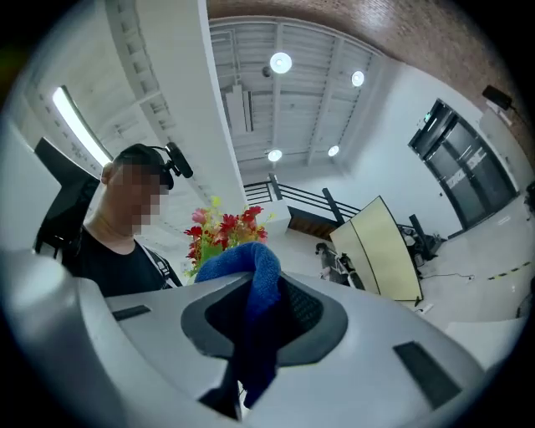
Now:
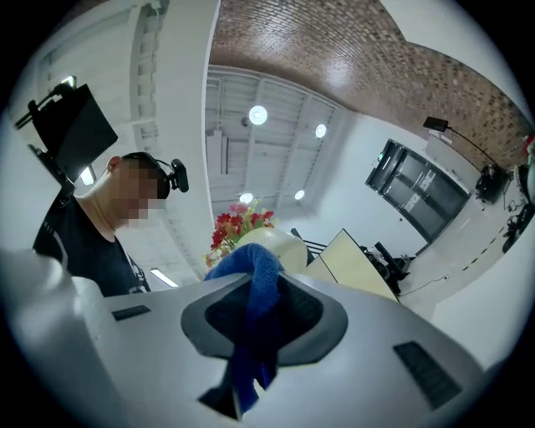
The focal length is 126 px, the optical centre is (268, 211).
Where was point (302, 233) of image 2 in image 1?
[334, 194]
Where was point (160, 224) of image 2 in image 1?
[189, 191]
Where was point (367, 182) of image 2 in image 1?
[410, 144]
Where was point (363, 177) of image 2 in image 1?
[406, 138]
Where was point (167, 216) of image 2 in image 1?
[196, 183]
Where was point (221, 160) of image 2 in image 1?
[245, 116]
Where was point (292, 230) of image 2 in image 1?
[324, 190]
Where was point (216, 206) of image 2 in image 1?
[243, 166]
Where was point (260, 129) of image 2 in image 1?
[285, 79]
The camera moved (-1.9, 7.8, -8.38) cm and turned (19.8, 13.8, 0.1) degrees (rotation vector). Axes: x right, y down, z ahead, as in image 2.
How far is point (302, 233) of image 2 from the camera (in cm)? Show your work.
Same point in image 1: (334, 194)
Lens distortion: too large to triangulate
Depth: about 572.2 cm
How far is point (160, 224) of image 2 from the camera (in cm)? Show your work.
Same point in image 1: (189, 191)
Lens distortion: too large to triangulate
Depth: about 174.3 cm
